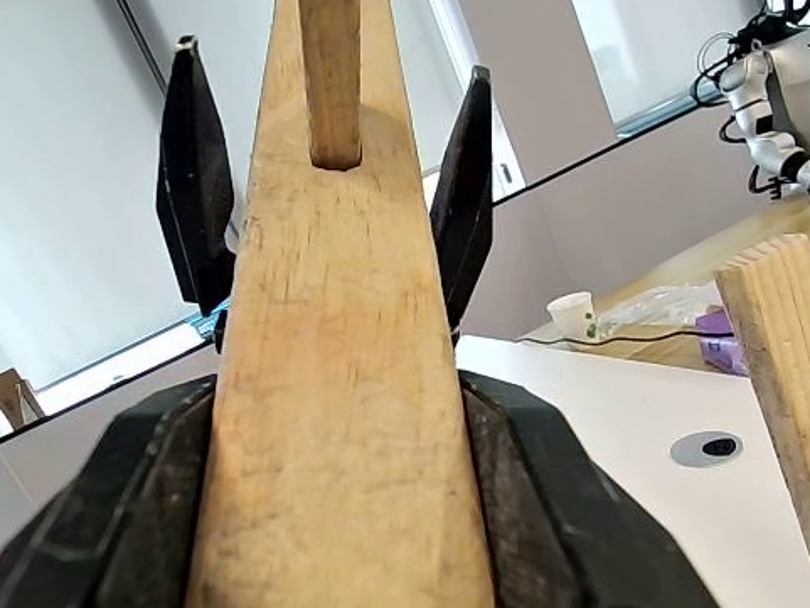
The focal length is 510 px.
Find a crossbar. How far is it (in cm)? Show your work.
Position in the image: (329, 49)
Endpoints: (303, 60), (358, 60)
Apparent size = 358 - 303 = 55 px
True size ≈ 1.2 cm
Depth = focal length * true size / apparent size = 510 * 1.2 / 55 = 11.1 cm
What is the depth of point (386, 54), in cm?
15.0
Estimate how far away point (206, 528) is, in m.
0.07
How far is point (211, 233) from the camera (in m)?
0.14
